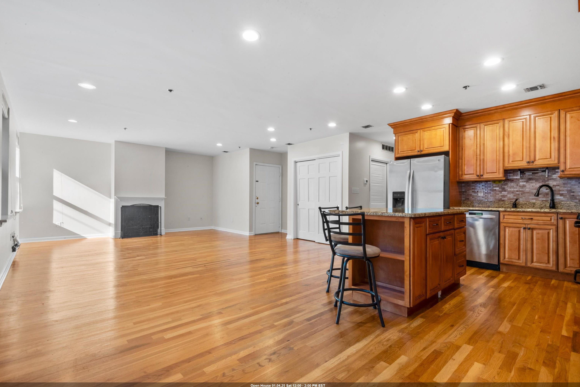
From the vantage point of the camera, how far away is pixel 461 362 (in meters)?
1.80

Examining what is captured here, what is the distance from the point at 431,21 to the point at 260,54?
155 cm

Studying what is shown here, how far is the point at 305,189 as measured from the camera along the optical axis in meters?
7.03

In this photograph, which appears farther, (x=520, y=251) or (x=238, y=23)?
(x=520, y=251)

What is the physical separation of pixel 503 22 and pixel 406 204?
314 cm

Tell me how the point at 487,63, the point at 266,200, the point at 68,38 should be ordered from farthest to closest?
1. the point at 266,200
2. the point at 487,63
3. the point at 68,38

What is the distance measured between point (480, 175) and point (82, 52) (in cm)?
564

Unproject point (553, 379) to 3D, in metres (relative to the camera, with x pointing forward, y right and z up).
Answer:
(1.63, 1.56, -1.10)

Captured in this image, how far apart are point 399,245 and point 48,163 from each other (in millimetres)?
7970

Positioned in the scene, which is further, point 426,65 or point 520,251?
point 520,251

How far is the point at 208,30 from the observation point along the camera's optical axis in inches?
93.3

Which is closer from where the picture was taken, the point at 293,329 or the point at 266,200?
the point at 293,329

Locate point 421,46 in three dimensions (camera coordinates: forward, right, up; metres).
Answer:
(2.63, 1.26, 1.41)

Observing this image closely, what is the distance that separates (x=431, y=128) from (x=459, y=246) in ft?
8.14

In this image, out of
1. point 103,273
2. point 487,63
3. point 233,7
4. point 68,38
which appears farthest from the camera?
point 103,273

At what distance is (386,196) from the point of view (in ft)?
23.4

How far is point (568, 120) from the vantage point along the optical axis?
3.78m

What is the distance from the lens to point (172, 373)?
165 cm

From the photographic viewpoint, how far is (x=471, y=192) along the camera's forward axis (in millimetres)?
4877

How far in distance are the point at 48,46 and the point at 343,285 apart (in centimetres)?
355

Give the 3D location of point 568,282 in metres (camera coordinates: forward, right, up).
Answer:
(3.60, 3.64, -1.16)

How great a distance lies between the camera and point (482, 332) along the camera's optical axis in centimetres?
221

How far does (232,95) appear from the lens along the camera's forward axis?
3.90 meters
